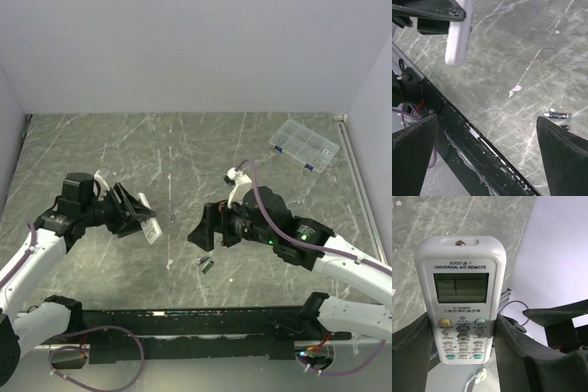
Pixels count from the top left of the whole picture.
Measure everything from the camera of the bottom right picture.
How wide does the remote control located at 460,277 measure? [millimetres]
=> 47 mm
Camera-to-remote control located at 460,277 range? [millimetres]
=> 99 mm
